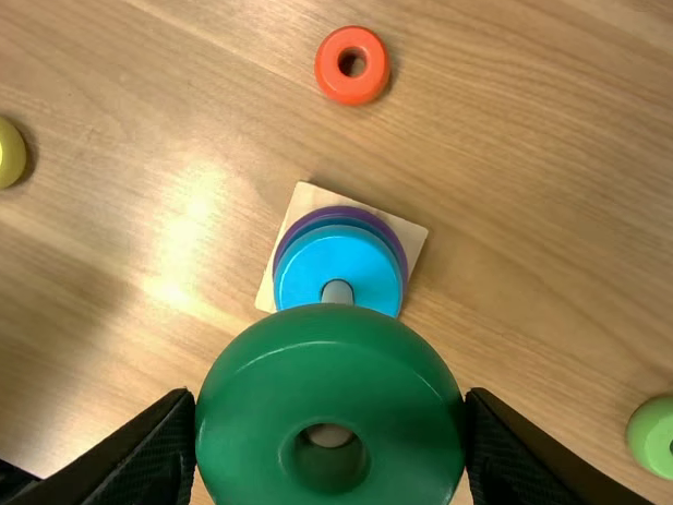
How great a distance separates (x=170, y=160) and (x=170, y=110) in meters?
0.03

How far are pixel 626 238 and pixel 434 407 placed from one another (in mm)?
249

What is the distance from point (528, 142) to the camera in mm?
263

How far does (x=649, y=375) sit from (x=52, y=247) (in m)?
0.41

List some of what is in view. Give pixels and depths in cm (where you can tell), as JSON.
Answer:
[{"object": "light blue ring", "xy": [314, 268]}, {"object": "dark green ring", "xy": [329, 376]}, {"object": "peg", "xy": [337, 292], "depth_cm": 19.0}]

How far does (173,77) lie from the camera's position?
265mm

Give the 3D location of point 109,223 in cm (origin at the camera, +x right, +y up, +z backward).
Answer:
(-15.3, 2.0, -28.1)

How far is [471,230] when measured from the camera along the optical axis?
272 mm

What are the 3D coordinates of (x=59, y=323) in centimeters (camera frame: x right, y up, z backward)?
(-19.7, -5.0, -29.3)

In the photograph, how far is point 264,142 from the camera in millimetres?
269

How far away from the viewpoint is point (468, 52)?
0.26m

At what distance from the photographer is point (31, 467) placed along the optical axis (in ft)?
1.02

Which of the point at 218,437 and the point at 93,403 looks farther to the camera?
the point at 93,403

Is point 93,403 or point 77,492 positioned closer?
point 77,492

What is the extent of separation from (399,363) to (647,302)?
0.27 metres

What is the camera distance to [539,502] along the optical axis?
0.06 m

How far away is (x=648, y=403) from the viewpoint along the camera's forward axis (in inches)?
11.12

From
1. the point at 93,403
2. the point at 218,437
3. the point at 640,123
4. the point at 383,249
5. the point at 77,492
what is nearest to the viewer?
the point at 77,492
